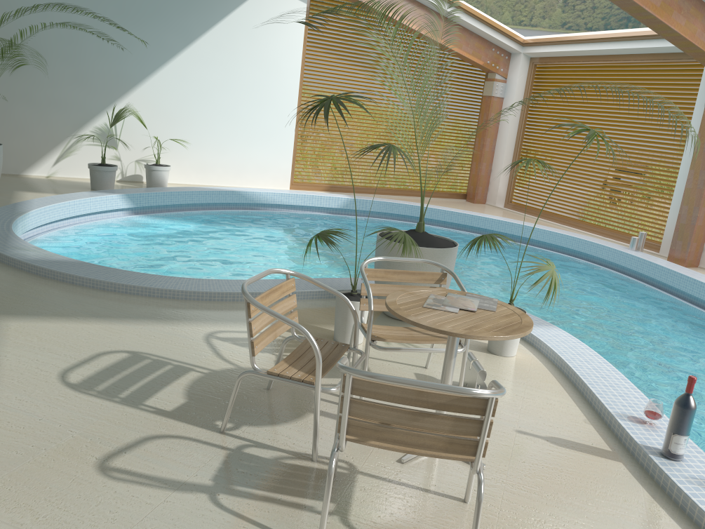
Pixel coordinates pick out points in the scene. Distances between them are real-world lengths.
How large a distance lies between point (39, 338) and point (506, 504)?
289 cm

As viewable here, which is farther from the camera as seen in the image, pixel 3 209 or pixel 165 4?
pixel 165 4

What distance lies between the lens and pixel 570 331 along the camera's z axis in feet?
20.0

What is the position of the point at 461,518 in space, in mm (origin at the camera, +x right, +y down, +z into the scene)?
(450, 1052, 2569)

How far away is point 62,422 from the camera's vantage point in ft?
9.62

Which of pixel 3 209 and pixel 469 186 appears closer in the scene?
pixel 3 209

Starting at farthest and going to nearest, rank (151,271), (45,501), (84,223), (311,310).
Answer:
(84,223) > (151,271) > (311,310) > (45,501)

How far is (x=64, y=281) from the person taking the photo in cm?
492

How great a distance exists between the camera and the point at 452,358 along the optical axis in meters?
2.99

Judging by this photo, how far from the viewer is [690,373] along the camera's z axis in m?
5.33

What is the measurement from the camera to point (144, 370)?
3562mm

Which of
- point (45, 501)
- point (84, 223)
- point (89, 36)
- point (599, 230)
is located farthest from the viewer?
point (599, 230)

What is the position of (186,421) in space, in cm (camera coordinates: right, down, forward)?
(-82, 77, 307)

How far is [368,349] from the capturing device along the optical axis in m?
3.43

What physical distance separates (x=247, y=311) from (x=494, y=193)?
35.3ft

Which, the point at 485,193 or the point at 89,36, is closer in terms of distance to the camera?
the point at 89,36

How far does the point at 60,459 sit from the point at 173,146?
8510 mm

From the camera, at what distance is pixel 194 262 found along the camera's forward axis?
691cm

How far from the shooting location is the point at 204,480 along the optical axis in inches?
103

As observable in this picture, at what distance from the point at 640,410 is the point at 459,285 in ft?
4.20

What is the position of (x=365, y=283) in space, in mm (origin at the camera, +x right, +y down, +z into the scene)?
(76, 105, 3516)

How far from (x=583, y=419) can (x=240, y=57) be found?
883cm

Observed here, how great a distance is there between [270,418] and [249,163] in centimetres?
844
